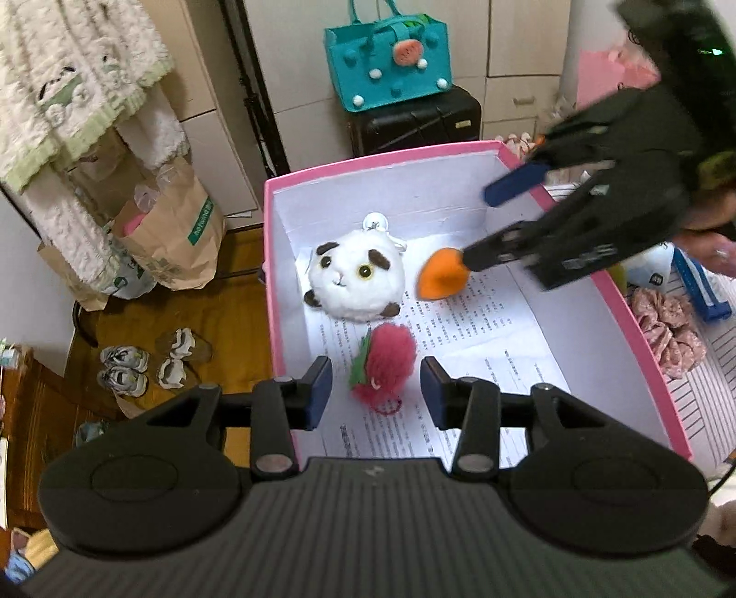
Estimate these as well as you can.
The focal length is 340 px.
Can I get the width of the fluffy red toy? 1.6 in
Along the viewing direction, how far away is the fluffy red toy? 8.9 in
